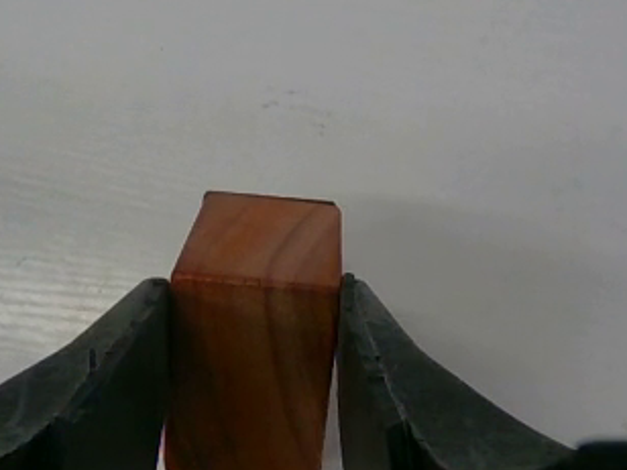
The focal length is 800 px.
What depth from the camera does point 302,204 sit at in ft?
0.566

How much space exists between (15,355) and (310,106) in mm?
144

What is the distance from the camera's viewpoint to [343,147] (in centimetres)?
30.8

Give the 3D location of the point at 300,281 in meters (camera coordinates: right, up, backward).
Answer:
(-0.002, -0.008, -0.140)

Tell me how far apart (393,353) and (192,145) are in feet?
0.698

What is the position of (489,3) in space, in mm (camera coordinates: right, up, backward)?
(72, 95, -327)

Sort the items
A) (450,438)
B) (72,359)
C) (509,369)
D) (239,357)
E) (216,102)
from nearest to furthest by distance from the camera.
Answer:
(450,438) < (72,359) < (239,357) < (509,369) < (216,102)

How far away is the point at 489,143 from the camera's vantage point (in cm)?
31.1

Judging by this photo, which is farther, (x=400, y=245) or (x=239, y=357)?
(x=400, y=245)

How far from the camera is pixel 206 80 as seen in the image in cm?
31.4

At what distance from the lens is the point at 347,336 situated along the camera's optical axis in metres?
0.121

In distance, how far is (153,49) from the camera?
1.037 ft

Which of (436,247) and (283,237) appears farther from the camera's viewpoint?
(436,247)

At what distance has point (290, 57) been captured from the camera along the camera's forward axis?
31.7 cm

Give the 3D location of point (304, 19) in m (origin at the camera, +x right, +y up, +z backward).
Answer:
(-0.004, 0.088, -0.322)

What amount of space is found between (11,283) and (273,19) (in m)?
0.146

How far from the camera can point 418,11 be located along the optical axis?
32.5cm

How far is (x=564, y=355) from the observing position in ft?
0.953

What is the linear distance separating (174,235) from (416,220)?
9.1 centimetres

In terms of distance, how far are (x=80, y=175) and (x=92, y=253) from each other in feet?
0.102

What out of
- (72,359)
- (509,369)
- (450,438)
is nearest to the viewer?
(450,438)

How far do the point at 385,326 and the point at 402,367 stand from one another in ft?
0.056

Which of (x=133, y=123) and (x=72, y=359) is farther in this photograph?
(x=133, y=123)
